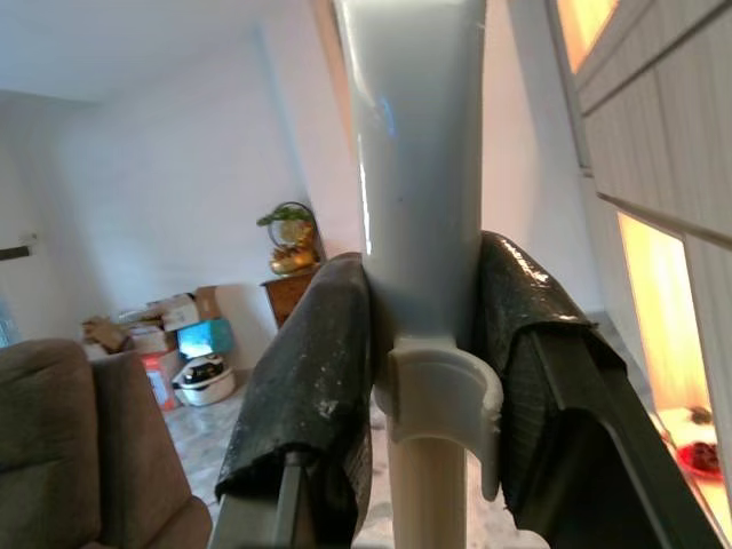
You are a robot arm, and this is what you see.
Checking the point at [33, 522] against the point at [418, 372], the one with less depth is the point at [418, 372].
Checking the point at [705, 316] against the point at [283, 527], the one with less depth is the point at [283, 527].
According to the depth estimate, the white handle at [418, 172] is 7.3 cm from the camera.
